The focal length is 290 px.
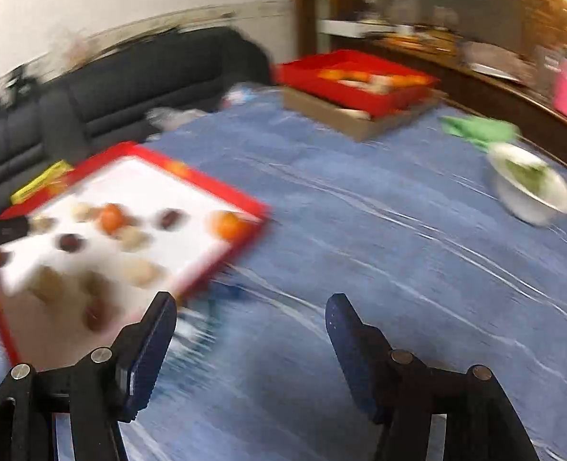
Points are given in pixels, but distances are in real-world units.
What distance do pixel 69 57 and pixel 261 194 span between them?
1194 millimetres

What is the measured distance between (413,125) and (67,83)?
1.23 metres

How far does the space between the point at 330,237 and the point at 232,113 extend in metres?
0.34

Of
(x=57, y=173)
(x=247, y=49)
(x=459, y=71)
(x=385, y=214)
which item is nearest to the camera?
(x=385, y=214)

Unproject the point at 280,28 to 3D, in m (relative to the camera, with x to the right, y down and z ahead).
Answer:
(0.016, -1.140, 1.382)

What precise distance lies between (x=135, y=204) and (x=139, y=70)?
1.00 m

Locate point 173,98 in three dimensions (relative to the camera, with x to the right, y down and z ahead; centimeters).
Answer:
(-44.9, -56.2, 108.3)

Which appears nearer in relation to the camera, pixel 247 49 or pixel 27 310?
pixel 27 310

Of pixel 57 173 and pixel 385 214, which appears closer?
pixel 385 214

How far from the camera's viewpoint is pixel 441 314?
0.21 meters

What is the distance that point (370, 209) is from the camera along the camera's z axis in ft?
1.03

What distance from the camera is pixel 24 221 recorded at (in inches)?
6.40

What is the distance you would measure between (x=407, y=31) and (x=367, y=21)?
17.7 cm

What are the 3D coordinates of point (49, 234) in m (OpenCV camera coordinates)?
(-0.273, 0.005, 0.266)

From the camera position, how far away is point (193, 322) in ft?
0.70

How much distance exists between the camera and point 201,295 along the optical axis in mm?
230

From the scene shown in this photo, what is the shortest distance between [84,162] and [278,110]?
351 mm

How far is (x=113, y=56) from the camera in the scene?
94.2 cm

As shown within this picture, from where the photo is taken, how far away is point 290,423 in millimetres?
160

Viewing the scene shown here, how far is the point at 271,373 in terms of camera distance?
187mm

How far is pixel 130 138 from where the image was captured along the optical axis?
1004 mm

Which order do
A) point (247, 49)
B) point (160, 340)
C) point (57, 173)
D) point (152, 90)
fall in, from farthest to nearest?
point (247, 49), point (152, 90), point (57, 173), point (160, 340)

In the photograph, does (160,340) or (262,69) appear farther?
(262,69)
